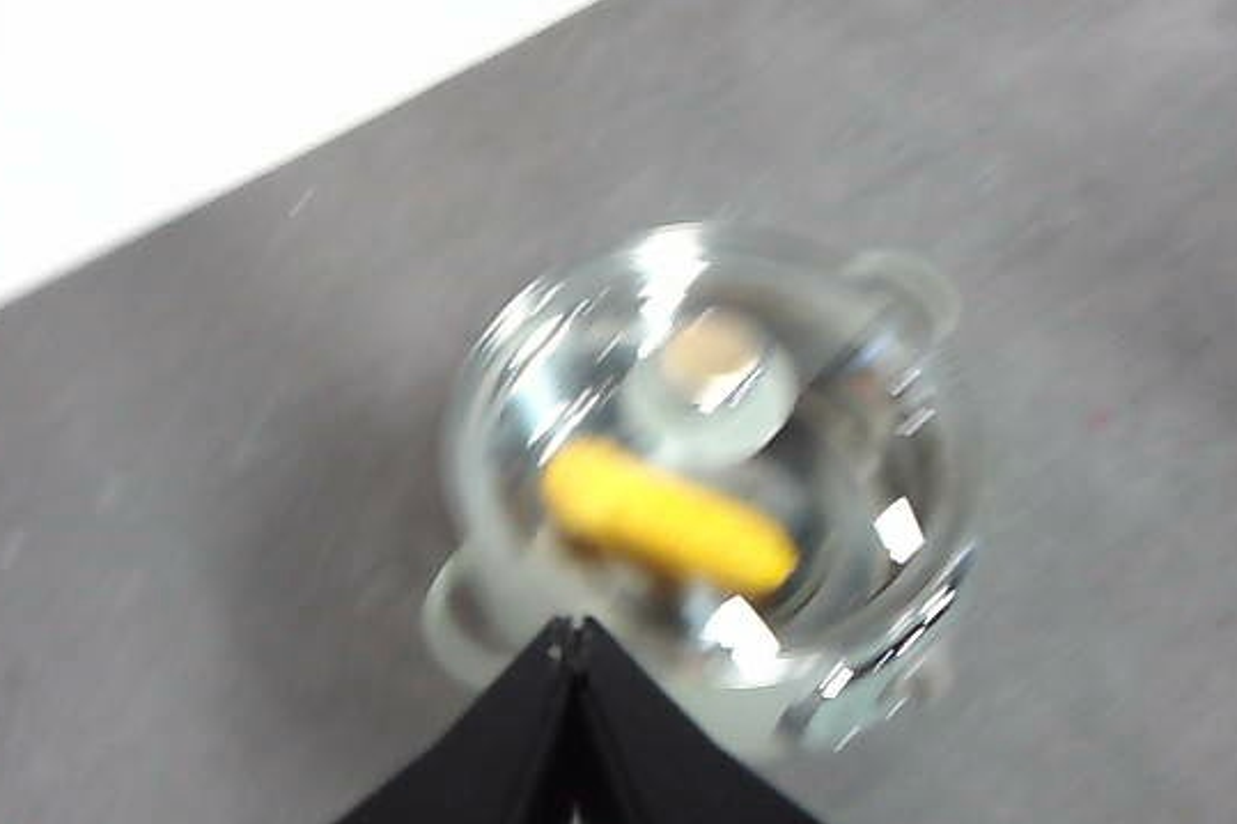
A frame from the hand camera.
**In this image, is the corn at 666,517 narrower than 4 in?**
yes

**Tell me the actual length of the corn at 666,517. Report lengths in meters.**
0.135 m

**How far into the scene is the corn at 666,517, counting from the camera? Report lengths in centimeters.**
51.9 cm

